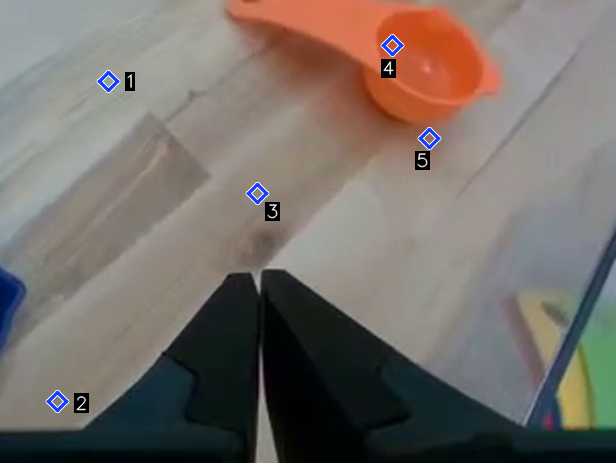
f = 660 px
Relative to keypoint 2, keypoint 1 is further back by 5 cm.
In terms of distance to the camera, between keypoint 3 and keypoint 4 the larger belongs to keypoint 4.
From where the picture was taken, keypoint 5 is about 35 cm away.
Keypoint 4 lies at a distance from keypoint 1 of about 15 cm.
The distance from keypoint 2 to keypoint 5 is 22 cm.
